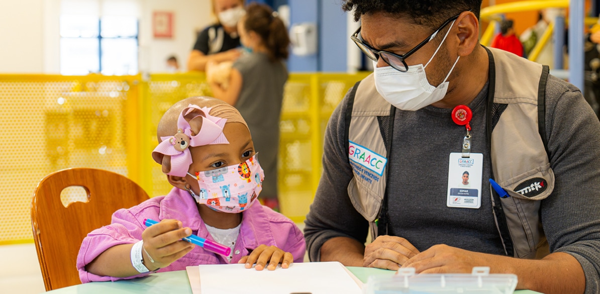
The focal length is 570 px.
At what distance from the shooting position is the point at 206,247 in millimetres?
1132

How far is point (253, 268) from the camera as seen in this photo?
4.12ft

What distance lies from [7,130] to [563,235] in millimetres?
3159

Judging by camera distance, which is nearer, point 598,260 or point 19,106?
point 598,260

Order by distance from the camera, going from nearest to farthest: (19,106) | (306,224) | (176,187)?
1. (176,187)
2. (306,224)
3. (19,106)

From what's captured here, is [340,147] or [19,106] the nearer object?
[340,147]

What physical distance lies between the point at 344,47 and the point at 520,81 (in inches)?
209

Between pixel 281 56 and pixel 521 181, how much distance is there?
273 centimetres

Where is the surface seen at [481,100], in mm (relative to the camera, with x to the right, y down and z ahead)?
(487, -126, 1529)

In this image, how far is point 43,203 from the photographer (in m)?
1.43

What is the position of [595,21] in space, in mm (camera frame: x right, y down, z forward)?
(1940, -821, 3734)

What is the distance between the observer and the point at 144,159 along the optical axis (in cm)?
379

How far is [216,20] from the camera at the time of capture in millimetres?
4676

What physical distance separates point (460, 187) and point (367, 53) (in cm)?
44

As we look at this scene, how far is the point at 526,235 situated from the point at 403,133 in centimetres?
42

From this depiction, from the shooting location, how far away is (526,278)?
1197 mm

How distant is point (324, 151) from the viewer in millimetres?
1764

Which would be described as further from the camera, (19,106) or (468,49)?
(19,106)

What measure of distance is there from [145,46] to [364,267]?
2861mm

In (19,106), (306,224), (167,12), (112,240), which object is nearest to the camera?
(112,240)

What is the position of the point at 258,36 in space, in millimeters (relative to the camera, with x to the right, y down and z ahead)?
(-283, -753, 3879)

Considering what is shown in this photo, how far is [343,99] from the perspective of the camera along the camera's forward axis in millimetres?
1730

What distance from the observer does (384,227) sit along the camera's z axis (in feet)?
5.31
